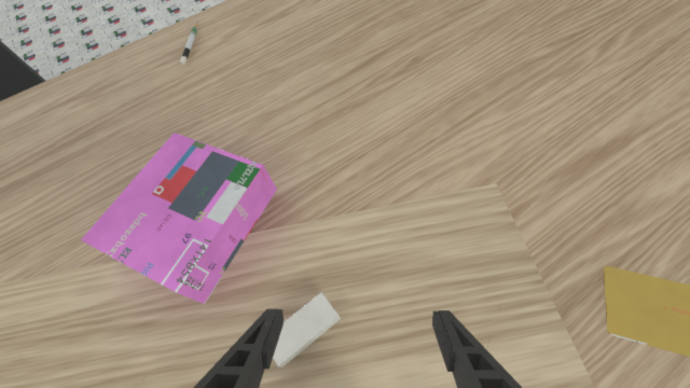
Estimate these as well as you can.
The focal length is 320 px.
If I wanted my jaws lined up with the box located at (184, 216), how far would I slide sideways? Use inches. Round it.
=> left 6
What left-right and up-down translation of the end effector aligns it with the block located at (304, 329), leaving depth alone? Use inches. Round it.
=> left 2 and down 3
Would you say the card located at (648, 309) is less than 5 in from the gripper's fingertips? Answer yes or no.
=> No
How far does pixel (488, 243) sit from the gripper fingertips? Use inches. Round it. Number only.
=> 7
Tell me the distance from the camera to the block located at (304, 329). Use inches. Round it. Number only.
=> 10
